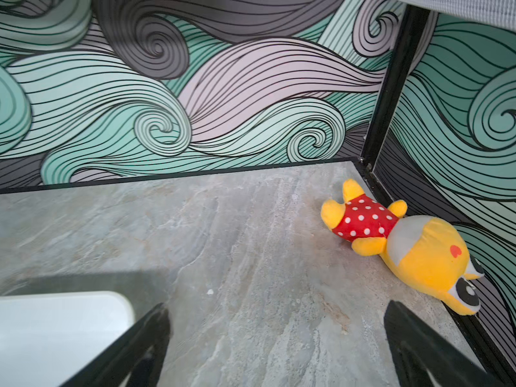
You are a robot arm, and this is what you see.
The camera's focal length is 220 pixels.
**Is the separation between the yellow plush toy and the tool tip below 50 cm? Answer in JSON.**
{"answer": true}

